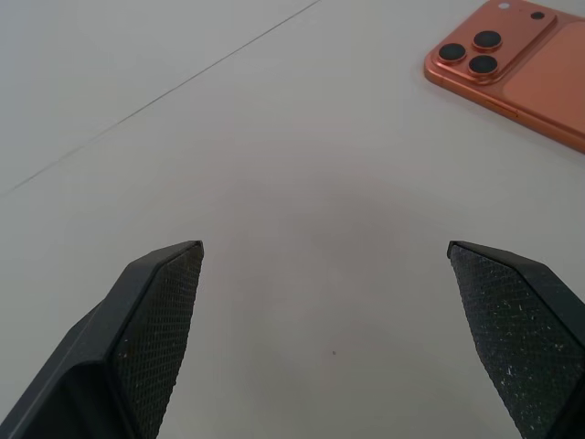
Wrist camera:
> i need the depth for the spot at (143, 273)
7.1cm
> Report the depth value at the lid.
I'd need a view that shows the lid, and this one doesn't.
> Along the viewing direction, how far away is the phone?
19.0cm
